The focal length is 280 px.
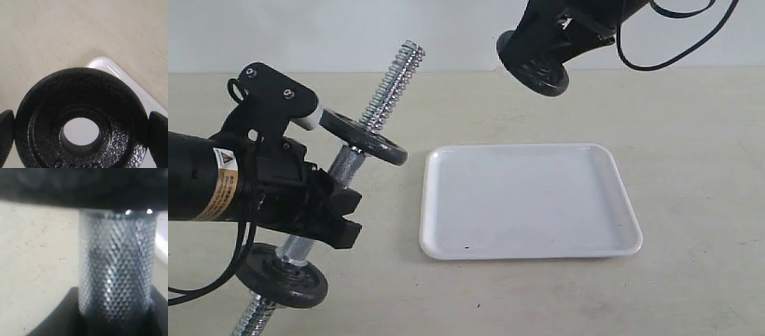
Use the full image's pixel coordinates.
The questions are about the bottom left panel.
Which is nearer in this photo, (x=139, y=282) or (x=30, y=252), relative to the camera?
(x=139, y=282)

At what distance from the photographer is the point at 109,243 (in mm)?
84

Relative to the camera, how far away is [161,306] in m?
0.093

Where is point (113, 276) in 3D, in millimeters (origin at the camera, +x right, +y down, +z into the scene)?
(9, 7, 86)

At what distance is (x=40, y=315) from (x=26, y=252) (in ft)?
0.204

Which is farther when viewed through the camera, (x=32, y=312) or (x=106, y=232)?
(x=32, y=312)

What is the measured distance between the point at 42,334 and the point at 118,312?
0.080ft

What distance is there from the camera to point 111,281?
0.086 m

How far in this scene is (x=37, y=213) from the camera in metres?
0.291

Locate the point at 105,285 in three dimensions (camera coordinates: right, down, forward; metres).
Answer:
(0.007, 0.010, 0.087)

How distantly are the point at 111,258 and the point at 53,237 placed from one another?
19.6 centimetres

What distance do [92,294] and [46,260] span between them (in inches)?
7.13

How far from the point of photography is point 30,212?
0.958 feet

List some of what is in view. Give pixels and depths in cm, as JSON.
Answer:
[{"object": "bar", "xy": [116, 266], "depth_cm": 8.5}]

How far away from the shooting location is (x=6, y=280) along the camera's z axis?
0.265m

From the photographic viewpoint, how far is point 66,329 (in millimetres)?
83

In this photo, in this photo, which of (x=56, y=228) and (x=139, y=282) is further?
(x=56, y=228)

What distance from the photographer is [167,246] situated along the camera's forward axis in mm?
257
